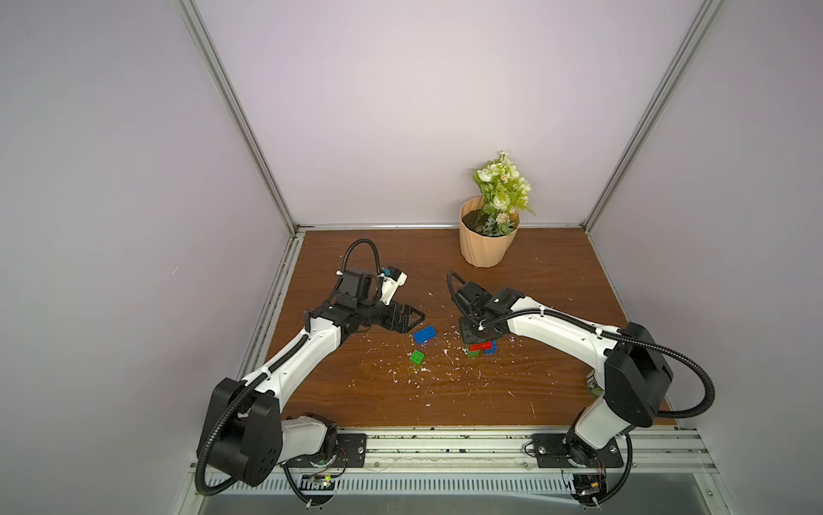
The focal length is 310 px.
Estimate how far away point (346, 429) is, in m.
0.797
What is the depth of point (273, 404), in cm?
41.7
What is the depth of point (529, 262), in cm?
112.6
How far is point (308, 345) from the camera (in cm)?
52.8
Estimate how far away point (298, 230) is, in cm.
127.0
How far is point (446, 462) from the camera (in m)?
0.741
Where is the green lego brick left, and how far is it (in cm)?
(417, 357), 88.4 cm
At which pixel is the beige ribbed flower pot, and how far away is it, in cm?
(480, 250), 100.3 cm
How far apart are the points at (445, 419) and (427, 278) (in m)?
0.442
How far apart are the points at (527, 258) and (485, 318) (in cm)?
58.6
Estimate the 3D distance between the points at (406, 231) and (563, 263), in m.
0.598
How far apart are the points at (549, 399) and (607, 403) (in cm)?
37.3
